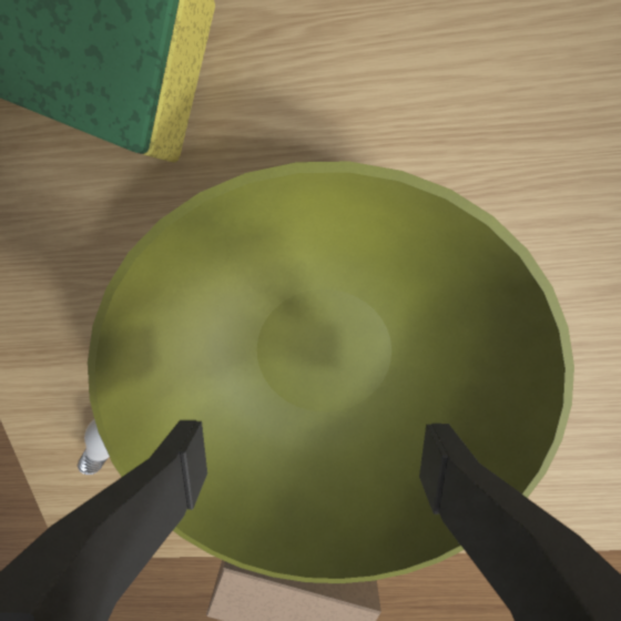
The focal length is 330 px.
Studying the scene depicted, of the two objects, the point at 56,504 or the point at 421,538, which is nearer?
the point at 421,538

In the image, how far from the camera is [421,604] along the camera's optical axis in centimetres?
116.1

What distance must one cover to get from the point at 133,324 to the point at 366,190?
0.105m

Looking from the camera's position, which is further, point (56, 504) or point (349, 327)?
point (56, 504)

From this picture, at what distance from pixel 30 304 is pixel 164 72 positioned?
14.6cm

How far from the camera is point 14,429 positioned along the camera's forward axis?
0.211 m

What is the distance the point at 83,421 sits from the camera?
0.207 m

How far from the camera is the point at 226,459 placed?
6.99 inches

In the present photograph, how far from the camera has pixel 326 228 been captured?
143mm

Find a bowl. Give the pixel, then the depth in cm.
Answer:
[329,363], 18.2 cm

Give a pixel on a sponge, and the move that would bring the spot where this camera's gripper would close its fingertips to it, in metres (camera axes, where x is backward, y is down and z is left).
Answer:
(108, 67), offset (0.003, -0.135, 0.072)

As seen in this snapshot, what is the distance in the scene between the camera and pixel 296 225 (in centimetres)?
14.0

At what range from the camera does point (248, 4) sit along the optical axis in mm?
137

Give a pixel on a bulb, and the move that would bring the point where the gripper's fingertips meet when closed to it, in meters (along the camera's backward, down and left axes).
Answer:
(92, 451), offset (-0.066, 0.029, 0.123)

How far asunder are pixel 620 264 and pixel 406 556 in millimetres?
175

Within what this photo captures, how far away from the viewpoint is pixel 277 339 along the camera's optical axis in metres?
0.179

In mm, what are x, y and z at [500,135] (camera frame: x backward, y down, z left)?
(-148, -78, -85)

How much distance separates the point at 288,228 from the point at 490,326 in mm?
96

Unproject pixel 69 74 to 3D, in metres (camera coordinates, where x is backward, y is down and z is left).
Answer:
(-0.117, -0.083, 0.085)
